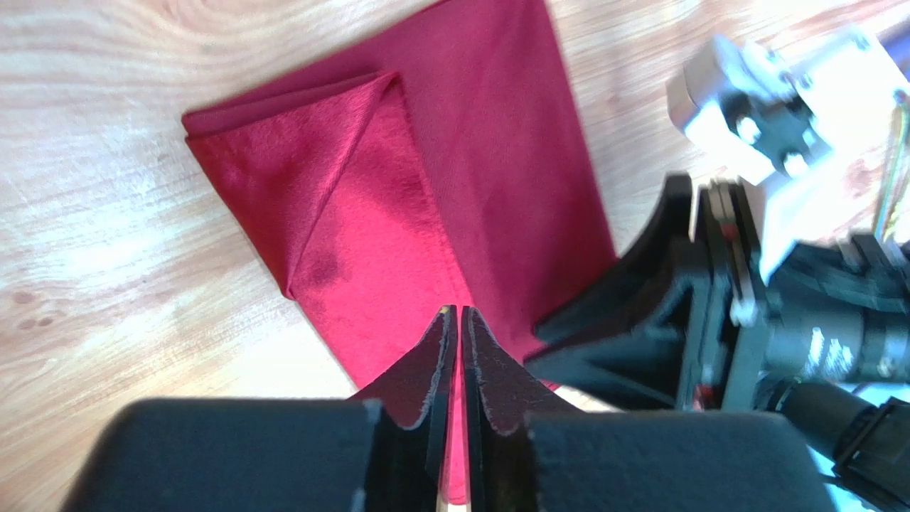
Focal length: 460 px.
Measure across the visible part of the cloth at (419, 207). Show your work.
True span ≈ 17.2 cm
Edge pixels: (272, 273), (582, 136)
Apparent span = √((582 - 272)² + (273 - 136)²) = 339 px
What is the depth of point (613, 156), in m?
0.265
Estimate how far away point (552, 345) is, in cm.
23.8
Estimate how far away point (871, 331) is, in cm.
16.6
